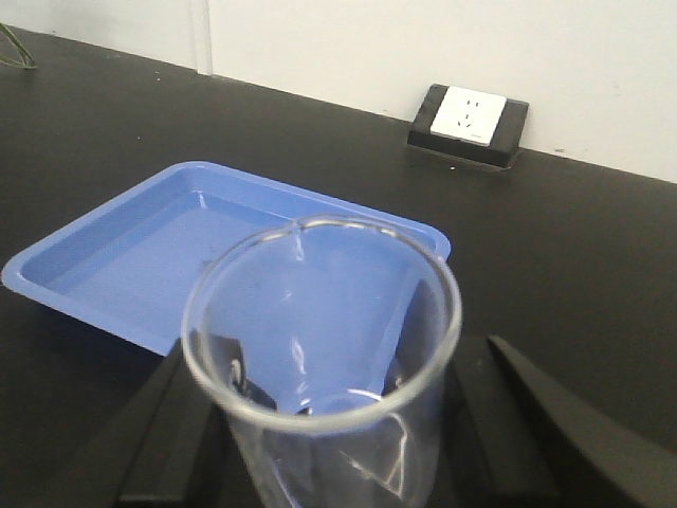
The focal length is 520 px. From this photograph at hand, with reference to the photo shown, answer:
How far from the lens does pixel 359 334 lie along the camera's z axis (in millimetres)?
142

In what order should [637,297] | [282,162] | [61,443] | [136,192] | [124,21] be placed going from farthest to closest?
[124,21]
[282,162]
[136,192]
[637,297]
[61,443]

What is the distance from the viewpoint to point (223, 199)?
0.595 meters

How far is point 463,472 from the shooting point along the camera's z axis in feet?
0.295

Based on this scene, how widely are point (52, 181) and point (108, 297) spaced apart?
241 millimetres

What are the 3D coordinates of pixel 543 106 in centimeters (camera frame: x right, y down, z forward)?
(29.2, -18.7, 75.5)

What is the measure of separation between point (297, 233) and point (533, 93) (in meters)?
0.718

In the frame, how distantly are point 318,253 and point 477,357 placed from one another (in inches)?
1.77

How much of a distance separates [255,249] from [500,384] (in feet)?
0.201

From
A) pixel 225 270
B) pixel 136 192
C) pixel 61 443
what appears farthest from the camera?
pixel 136 192

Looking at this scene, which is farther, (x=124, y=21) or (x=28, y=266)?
(x=124, y=21)

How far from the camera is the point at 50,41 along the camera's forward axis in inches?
42.41

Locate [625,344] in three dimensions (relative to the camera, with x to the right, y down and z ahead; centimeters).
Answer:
(24.4, 9.2, 45.2)

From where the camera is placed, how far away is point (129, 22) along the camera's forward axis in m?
1.019

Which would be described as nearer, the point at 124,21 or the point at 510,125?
the point at 510,125

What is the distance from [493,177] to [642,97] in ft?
0.717

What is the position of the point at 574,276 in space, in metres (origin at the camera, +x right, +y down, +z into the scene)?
(0.236, 0.040, 0.529)

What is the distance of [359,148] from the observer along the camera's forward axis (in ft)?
2.449

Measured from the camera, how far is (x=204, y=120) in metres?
0.792

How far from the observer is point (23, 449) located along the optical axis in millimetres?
335

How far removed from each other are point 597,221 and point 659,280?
0.111 meters

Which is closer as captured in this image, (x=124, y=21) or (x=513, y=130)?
(x=513, y=130)

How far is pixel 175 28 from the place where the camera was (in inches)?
38.46
